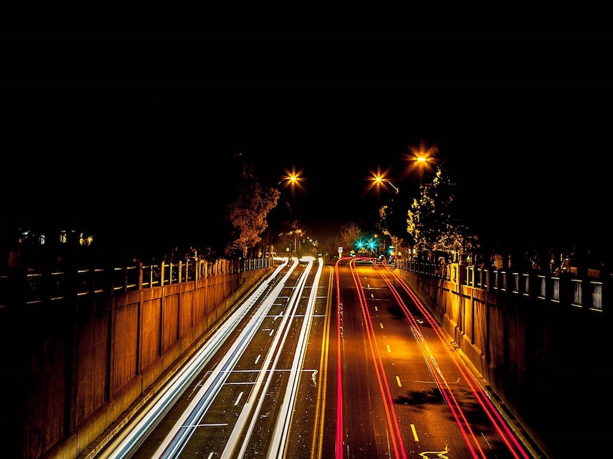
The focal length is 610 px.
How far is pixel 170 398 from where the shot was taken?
2185cm

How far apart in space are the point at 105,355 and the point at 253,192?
33069 mm

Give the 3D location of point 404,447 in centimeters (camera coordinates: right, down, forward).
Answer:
(265, 593, 1657)

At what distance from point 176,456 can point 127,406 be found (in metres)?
4.52

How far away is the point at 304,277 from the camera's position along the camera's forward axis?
237 feet

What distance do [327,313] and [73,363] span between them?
94.0 feet

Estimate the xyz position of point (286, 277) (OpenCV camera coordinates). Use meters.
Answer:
(-2.30, 5.58, 71.12)

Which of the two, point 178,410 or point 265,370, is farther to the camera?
point 265,370

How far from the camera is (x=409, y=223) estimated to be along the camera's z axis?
6183 centimetres

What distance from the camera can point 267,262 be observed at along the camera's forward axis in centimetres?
7835

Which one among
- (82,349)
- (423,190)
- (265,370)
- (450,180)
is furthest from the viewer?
(423,190)

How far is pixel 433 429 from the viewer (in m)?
18.2

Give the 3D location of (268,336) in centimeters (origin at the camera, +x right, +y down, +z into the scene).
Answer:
(-214, 601, 3453)

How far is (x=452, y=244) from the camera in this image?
171 ft

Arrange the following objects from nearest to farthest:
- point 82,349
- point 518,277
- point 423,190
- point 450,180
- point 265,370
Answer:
point 82,349 → point 518,277 → point 265,370 → point 450,180 → point 423,190

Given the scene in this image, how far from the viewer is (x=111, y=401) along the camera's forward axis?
18.2 m

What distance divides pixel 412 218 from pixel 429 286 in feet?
41.2

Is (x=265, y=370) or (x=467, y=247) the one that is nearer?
(x=265, y=370)

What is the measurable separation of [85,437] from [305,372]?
11.5m

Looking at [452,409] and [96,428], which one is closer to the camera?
[96,428]

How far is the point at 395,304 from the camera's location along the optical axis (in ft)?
159

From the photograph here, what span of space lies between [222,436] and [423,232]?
38.8 meters

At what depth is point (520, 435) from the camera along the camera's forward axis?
57.5 ft
